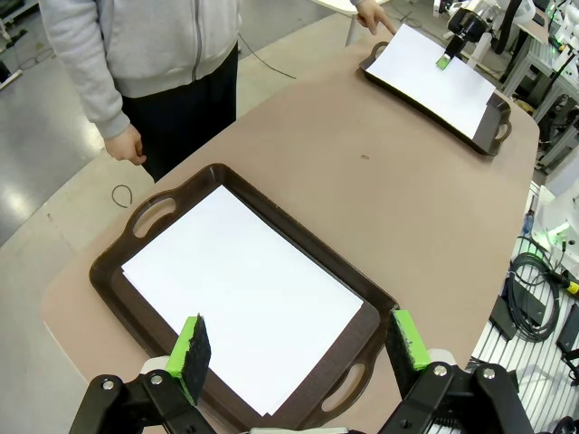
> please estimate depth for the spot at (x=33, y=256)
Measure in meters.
1.277
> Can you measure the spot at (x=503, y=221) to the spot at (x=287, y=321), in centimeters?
49.1
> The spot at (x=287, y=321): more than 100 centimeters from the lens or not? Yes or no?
no
